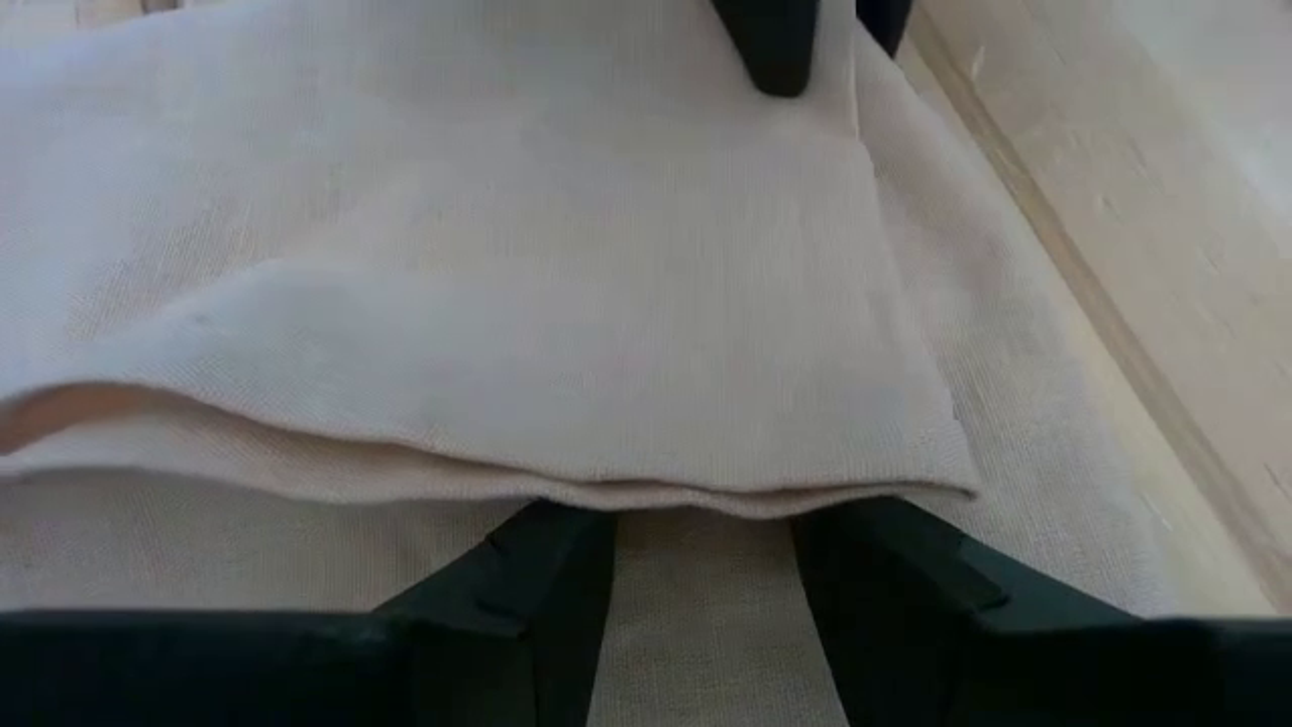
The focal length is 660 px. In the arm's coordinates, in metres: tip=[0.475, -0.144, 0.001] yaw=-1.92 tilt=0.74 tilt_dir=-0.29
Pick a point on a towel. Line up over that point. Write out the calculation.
Towel: pixel (505, 263)
Going straight down, the gripper lands at: (711, 484)
Error right in the image ≈ -0.035 m
Error up in the image ≈ 0.038 m
Image right, in the arm's axes = (cos(yaw), sin(yaw)) = (cos(-1.92), sin(-1.92)) = (-0.342, -0.940)
Image up, in the arm's axes = (-sin(yaw), cos(yaw)) = (0.940, -0.342)
Move = error right × image right + error up × image up = -0.035 × (-0.342, -0.940) + 0.038 × (0.940, -0.342) = (0.048, 0.020) m
New position = tip + move = (0.475, -0.144) + (0.048, 0.020) = (0.523, -0.124) m
Length of the move = √(0.048² + 0.020²) = 0.052 m
Already lined up (within 0.02 m)? 0.052 ≥ 0.02, so no
